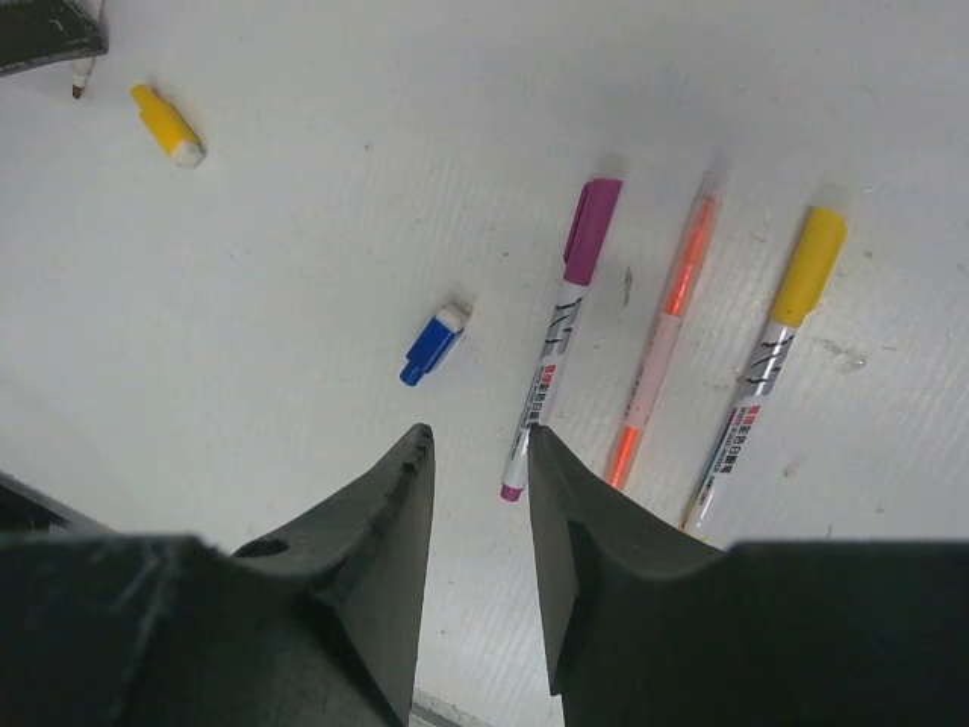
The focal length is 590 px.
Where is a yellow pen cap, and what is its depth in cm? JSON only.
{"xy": [825, 230], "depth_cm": 20.5}
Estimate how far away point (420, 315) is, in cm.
26.3
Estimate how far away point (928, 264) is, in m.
0.206
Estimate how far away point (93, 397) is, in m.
0.329
